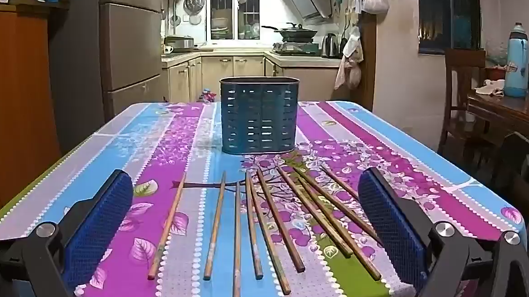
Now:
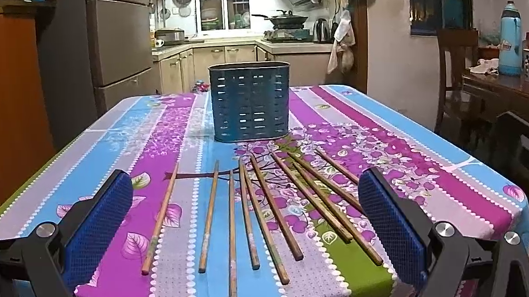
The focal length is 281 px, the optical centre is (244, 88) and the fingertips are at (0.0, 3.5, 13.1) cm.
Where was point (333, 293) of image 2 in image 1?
out of view
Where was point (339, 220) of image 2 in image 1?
[340, 235]
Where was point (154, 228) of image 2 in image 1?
[161, 235]
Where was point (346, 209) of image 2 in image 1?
[348, 225]
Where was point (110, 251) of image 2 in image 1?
[113, 253]
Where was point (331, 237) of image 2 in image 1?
[332, 251]
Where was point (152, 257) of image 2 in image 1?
[158, 263]
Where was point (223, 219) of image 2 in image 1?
[229, 229]
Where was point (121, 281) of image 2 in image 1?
[127, 285]
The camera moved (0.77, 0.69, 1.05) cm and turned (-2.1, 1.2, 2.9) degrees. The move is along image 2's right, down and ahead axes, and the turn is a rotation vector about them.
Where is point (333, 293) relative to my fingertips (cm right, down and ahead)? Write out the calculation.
Same point in image 1: out of view, so can't triangulate
Estimated depth ≈ 18.6 cm
Right of the camera ≈ 7.8 cm
Down from the camera ≈ 17.8 cm
Offset = (right, down, depth) - fingertips = (7.8, 17.8, 18.6) - (0.0, 3.5, 13.1) = (7.8, 14.3, 5.5) cm
If I closed now, would that point be between the fingertips? no
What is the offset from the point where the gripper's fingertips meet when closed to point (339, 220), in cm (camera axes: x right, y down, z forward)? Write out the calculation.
Same point in image 1: (340, 235)
Lens distortion: too large to triangulate
Estimated depth ≈ 28.8 cm
Right of the camera ≈ 11.1 cm
Down from the camera ≈ 15.3 cm
Offset = (right, down, depth) - fingertips = (11.1, 15.3, 28.8) - (0.0, 3.5, 13.1) = (11.1, 11.8, 15.7) cm
If I closed now, would that point be between the fingertips? no
